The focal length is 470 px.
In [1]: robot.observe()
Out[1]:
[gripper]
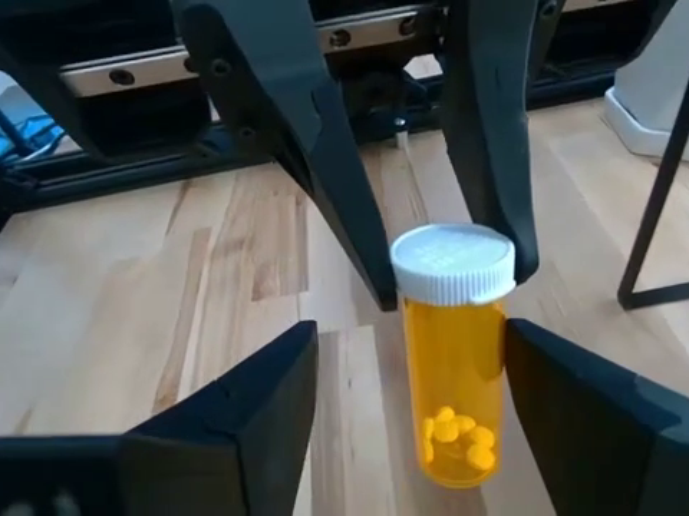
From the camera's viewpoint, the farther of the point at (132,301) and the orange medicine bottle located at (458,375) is the point at (132,301).
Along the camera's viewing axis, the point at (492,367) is ten centimetres out.
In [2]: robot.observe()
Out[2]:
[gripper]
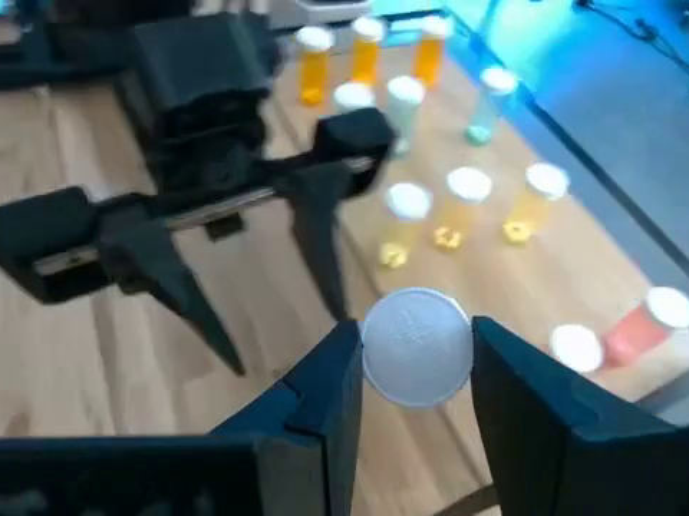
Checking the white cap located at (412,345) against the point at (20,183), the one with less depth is the white cap located at (412,345).
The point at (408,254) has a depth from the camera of thirty-three centimetres.
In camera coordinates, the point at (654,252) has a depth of one hundred sixty-nine centimetres.
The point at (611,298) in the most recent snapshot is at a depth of thirty-three centimetres.
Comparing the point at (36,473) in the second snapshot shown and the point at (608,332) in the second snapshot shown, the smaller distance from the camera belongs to the point at (36,473) in the second snapshot shown.
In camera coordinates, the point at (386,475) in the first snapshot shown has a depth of twenty-four centimetres.
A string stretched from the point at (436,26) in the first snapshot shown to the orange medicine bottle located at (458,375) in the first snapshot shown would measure nine centimetres.
